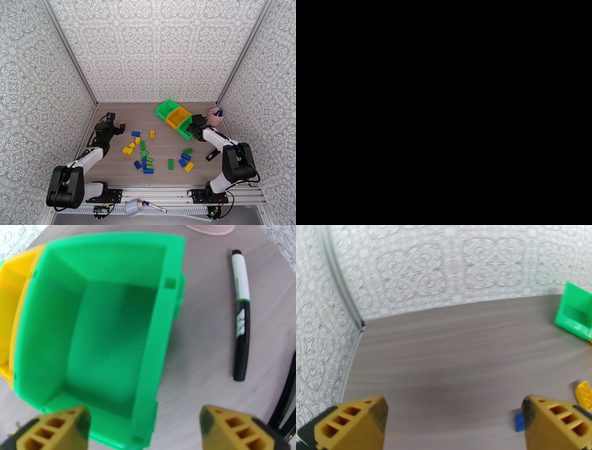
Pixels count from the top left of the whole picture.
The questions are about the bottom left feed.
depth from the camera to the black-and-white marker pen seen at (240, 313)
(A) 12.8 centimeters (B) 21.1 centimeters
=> A
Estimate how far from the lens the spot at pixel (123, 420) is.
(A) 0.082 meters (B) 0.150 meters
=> B
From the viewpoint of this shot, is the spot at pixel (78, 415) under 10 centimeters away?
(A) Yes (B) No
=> A
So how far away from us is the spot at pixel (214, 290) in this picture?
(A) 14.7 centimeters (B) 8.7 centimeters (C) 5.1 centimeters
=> A
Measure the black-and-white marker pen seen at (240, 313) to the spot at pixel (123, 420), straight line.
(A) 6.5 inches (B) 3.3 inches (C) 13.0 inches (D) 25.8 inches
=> A
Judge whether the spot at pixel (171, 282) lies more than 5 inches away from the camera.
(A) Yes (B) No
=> B
